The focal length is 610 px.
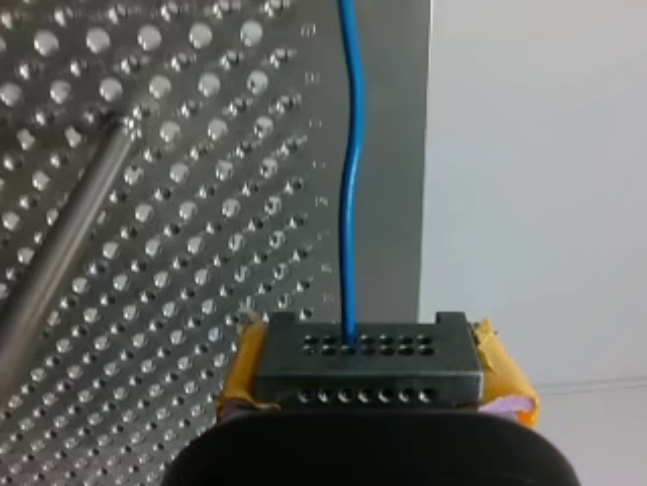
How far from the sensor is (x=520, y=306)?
880 millimetres

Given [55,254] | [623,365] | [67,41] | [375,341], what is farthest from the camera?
[623,365]

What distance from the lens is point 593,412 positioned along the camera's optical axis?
1275 millimetres

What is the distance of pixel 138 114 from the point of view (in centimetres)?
26.5

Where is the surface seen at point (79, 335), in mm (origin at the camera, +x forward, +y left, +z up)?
(333, 130, -49)

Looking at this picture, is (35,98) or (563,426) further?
(563,426)

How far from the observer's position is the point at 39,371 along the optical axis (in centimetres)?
35.2

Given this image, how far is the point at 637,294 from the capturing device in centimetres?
89.0

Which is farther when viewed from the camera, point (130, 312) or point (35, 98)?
point (130, 312)

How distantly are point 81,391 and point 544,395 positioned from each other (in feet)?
3.845

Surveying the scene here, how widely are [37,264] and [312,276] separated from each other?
15.4 cm

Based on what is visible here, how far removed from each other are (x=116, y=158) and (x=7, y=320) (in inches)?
3.86

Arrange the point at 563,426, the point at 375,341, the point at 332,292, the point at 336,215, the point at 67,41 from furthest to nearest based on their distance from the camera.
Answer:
1. the point at 563,426
2. the point at 332,292
3. the point at 336,215
4. the point at 67,41
5. the point at 375,341

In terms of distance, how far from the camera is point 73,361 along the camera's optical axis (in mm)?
343

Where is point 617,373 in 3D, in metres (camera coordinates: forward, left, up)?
(1.128, -0.559, -0.248)

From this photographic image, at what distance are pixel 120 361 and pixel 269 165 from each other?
0.488 ft

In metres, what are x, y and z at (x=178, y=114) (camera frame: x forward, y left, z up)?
(0.266, 0.062, 0.055)

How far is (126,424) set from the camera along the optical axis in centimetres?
37.3

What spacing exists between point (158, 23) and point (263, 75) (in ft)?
0.145

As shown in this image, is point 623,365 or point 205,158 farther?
point 623,365

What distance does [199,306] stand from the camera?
0.325m

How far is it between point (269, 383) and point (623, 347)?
104.3 centimetres

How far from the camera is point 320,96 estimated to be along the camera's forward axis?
26.3cm
